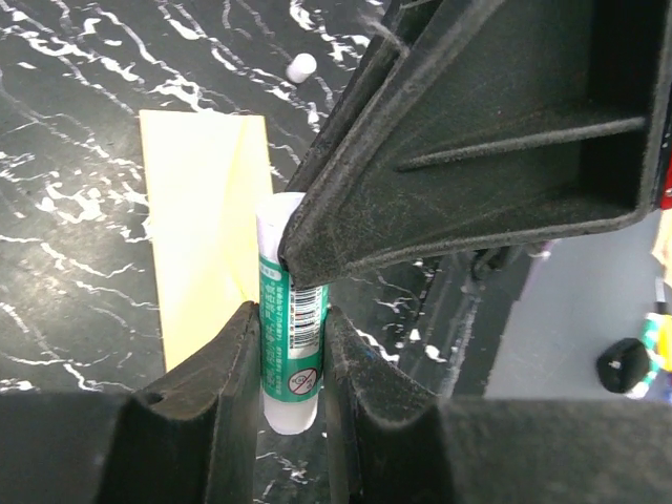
Prompt: Give a pixel on a green-and-white glue stick, and its distance along the optical axis in centimeters.
Response: 291,315, 12 cm

